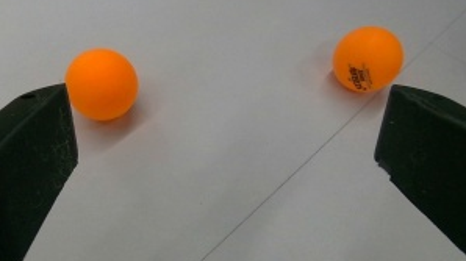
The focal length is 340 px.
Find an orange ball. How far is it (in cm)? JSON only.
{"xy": [100, 78], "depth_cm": 17.6}
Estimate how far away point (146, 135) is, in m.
0.20
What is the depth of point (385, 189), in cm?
18.5
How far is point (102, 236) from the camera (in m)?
0.16
